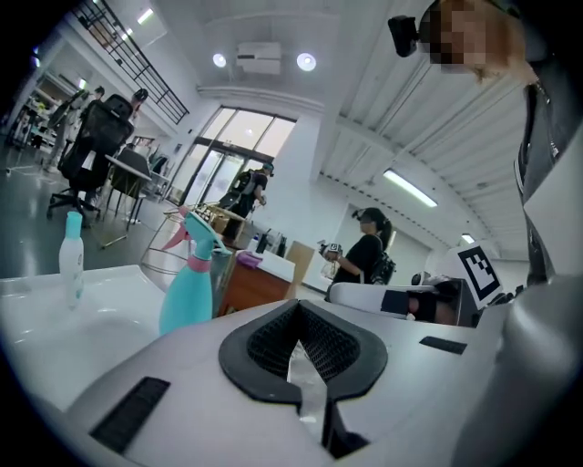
> Give me the direct distance from point x=187, y=175 to the spray bottle at x=187, y=293.
18.4 feet
> Estimate the distance between the camera and the spray bottle at x=187, y=293.
0.5 feet
> Is point x=400, y=200 nearer to the camera than point x=187, y=175, or the other way round?
Point x=400, y=200
> What distance is point x=262, y=254 from the camera at?
3.8 feet
> What's the depth to point x=279, y=223?
11.4 feet
> So how far away from us is point x=266, y=140 in this picture?
13.0 feet
> Estimate the distance between the camera and point x=306, y=241.
11.3 feet
